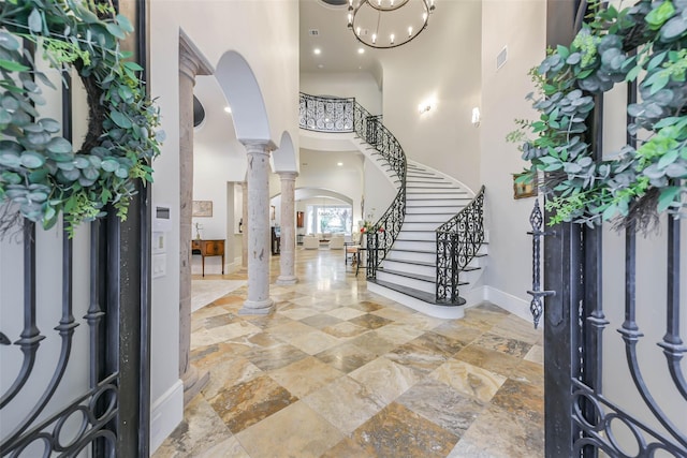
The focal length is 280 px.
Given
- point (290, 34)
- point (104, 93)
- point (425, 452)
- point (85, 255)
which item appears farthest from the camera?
point (290, 34)

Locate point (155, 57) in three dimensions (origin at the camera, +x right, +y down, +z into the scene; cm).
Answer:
(-96, -88, 141)

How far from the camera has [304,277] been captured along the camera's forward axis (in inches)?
250

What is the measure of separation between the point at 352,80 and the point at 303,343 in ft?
31.9

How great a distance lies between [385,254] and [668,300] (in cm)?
454

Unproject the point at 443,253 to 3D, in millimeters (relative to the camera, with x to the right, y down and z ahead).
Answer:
(1324, 326, 3648)

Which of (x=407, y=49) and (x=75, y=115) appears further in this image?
(x=407, y=49)

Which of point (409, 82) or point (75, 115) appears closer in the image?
point (75, 115)

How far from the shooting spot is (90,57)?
33.3 inches

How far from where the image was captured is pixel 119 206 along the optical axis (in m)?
0.95

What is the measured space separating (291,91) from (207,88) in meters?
1.38

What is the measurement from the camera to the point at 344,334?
2.96 m

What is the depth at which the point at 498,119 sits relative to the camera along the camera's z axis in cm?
388

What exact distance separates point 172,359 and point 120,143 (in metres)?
1.25

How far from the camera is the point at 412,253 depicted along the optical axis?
4875mm

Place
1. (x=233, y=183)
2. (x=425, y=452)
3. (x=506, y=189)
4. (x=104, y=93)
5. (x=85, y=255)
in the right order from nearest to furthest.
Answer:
(x=104, y=93), (x=85, y=255), (x=425, y=452), (x=506, y=189), (x=233, y=183)

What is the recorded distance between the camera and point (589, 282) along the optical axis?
1030 mm

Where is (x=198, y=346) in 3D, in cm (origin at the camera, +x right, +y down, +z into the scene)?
(-138, 112, 263)

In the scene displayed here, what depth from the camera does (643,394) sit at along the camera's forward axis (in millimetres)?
821

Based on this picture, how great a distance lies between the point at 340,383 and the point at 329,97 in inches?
375

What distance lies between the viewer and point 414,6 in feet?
22.8

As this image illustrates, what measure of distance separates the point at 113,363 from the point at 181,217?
3.28 feet

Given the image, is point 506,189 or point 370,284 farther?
point 370,284
